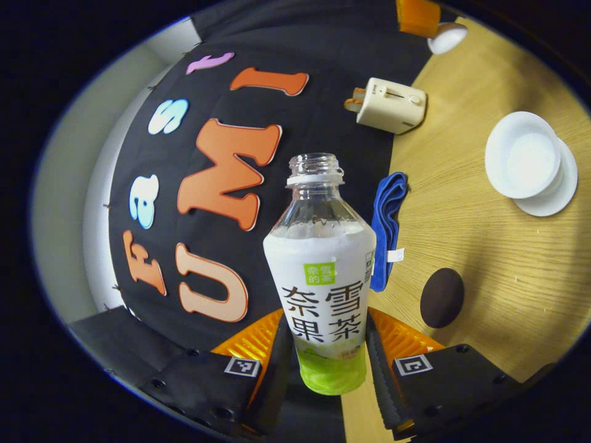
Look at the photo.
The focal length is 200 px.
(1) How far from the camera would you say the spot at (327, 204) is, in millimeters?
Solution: It's about 96 mm away.
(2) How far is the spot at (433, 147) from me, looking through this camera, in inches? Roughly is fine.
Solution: It's 12 in away.
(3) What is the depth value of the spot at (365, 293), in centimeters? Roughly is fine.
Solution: 10 cm or so.
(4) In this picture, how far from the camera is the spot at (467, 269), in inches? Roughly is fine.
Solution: It's 6 in away.
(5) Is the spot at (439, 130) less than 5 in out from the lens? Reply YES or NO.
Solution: NO
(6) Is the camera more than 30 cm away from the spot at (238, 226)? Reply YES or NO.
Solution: YES
